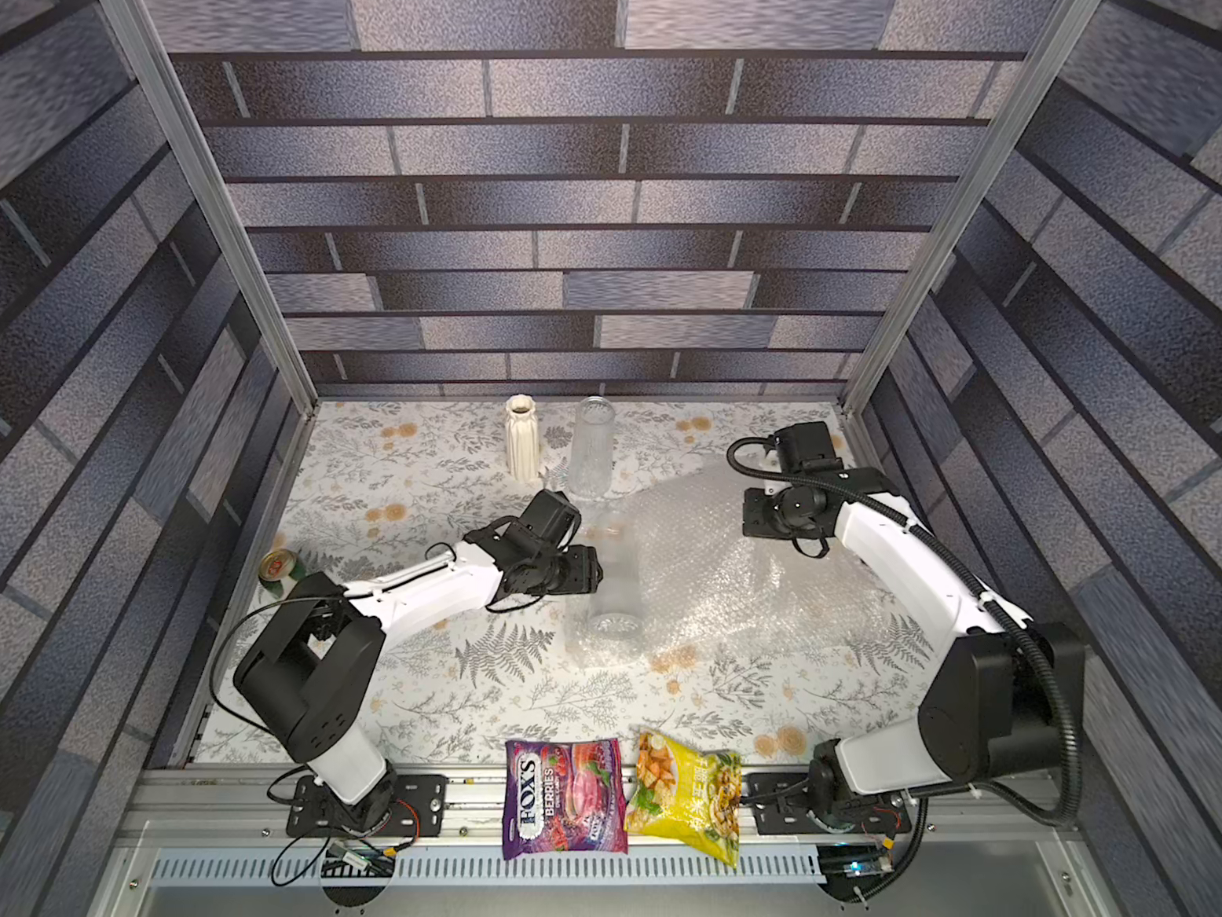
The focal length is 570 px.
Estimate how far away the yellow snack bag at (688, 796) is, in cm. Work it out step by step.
Edges: (633, 782), (742, 810)
Physical size ~ 14.0 cm
Size in the image = sqrt((742 - 633)**2 + (810 - 782)**2) = 113 px
Depth = focal length * physical size / size in the image = 570 * 14.0 / 113 = 70.6 cm
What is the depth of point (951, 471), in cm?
96.7
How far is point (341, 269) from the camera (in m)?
1.034
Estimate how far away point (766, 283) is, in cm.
106.8
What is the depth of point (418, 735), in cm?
81.8
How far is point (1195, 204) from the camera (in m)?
0.593
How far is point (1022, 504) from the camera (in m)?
0.818
